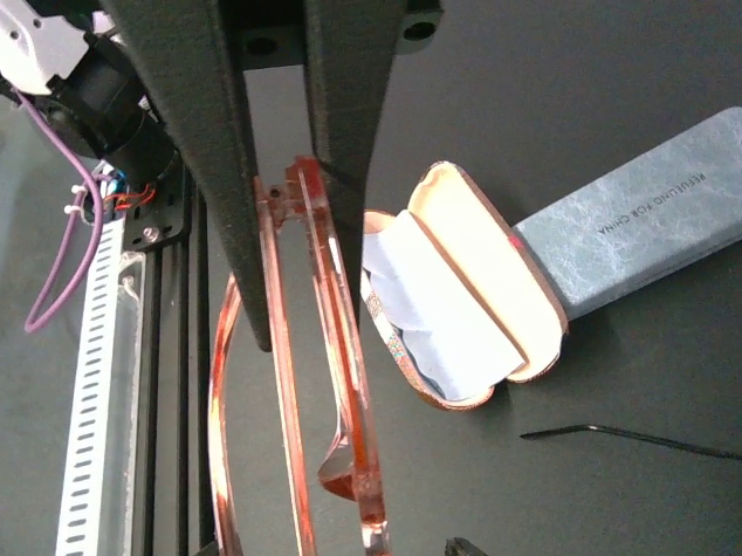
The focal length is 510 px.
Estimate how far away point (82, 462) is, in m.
0.41
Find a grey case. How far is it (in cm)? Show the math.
Location: (726, 178)
Edges: (643, 155), (699, 258)
Size in the image = √((699 − 643)² + (258 − 155)²) = 117 px
Actual size ≈ 7.0 cm
Depth = focal length × actual size / size in the image = 510 × 7.0 / 117 = 30.5 cm
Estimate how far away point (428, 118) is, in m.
0.43
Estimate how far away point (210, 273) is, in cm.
44.5
